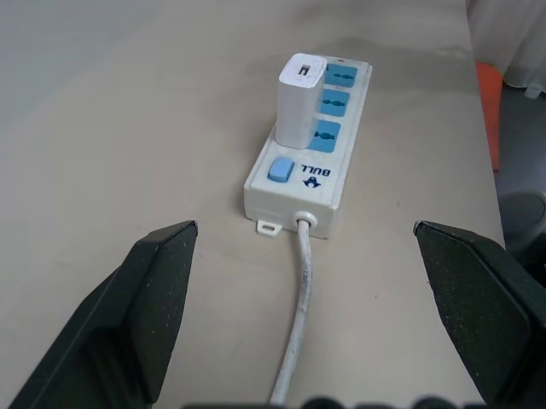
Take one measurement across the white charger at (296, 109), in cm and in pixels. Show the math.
Physical span ≈ 5.6 cm
Endpoints: (290, 146), (305, 55)
Apparent span = √((305 - 290)² + (146 - 55)²) = 92 px
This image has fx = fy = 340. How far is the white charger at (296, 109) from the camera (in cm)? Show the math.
Distance from the camera = focal length × physical span / apparent span = 340 × 5.6 / 92 = 20.7 cm
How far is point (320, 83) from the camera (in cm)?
19.6
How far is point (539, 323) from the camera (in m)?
0.058
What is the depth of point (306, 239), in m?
0.202
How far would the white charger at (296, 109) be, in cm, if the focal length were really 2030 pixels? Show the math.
Distance from the camera = focal length × physical span / apparent span = 2030 × 5.6 / 92 = 123.6 cm
